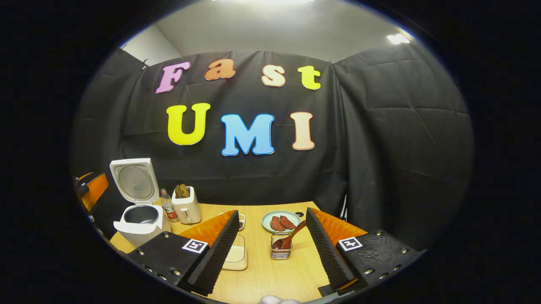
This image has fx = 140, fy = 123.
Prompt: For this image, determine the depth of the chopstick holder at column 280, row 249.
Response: roughly 360 mm

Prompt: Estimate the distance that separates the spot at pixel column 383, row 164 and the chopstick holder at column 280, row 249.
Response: roughly 740 mm

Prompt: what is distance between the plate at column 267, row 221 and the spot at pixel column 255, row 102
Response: roughly 811 mm

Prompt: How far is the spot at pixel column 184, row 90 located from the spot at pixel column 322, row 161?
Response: roughly 1144 mm

